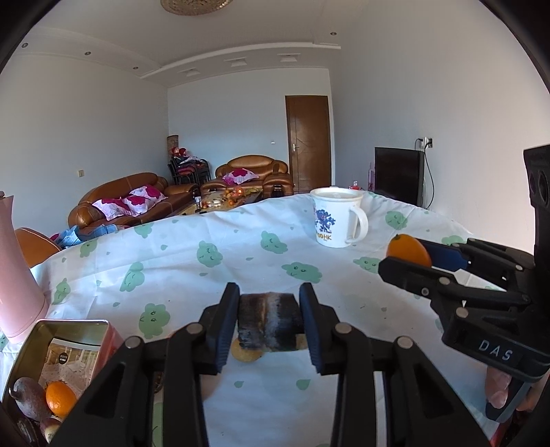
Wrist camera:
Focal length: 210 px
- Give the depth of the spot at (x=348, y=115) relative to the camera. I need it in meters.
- About 2.87 metres.
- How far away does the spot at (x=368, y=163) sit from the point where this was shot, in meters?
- Maybe 2.48 metres.
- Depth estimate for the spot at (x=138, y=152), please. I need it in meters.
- Roughly 2.96 metres from the viewpoint.
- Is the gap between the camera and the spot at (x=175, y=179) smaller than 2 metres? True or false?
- False.
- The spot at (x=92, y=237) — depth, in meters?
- About 1.06 metres.
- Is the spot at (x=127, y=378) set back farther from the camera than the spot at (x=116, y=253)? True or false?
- False.
